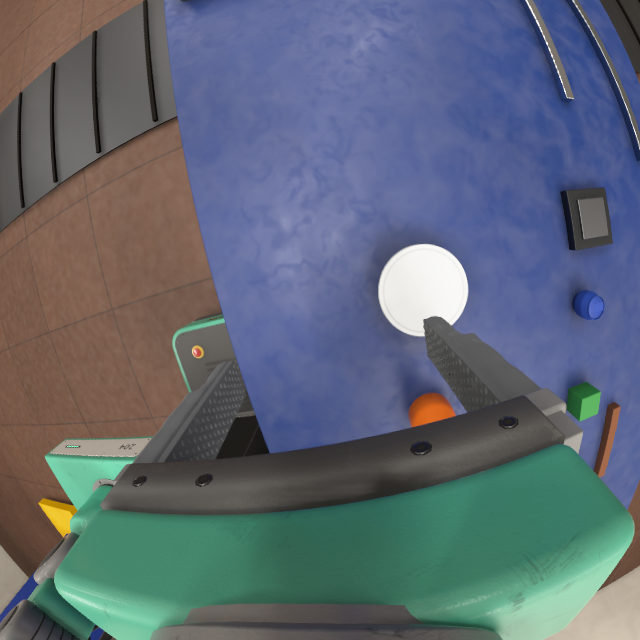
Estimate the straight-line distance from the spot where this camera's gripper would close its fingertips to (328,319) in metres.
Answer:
0.257

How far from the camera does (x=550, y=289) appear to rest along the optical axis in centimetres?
40.1

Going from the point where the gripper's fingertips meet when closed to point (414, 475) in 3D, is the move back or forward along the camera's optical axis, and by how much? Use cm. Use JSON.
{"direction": "back", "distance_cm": 12.8}

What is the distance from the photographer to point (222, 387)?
16.0 centimetres

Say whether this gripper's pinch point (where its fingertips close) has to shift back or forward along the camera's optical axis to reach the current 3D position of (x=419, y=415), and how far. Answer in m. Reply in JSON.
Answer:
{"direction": "forward", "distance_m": 0.234}

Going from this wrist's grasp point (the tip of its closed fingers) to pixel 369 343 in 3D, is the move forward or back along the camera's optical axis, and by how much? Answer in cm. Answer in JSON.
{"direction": "forward", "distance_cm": 26.0}

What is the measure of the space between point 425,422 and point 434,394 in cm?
5.6

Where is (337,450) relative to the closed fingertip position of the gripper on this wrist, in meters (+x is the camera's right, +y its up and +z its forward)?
(-0.002, -0.007, -0.114)

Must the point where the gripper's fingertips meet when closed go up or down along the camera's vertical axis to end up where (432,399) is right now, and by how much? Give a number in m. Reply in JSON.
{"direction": "down", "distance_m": 0.089}

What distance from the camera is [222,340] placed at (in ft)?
3.587

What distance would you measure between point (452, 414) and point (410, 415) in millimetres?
63

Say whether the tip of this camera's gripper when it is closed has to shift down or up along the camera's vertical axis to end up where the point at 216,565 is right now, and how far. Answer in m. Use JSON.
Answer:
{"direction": "down", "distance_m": 0.019}

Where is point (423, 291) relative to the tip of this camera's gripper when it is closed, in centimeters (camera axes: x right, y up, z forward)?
(12.0, 5.7, 19.7)

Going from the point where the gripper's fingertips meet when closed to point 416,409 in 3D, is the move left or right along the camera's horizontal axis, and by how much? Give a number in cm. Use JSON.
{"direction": "right", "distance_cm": 13.0}

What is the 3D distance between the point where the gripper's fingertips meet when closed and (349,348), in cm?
26.6

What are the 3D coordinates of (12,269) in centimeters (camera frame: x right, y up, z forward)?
(-196.0, 32.2, 139.5)

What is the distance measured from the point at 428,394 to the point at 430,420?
0.179 ft

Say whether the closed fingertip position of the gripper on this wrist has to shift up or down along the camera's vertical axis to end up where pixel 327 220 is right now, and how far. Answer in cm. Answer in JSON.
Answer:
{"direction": "up", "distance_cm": 15.2}

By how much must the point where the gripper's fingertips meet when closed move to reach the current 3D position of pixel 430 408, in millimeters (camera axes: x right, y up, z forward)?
(144, -98, 229)

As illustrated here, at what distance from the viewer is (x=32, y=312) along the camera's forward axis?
144.7 centimetres
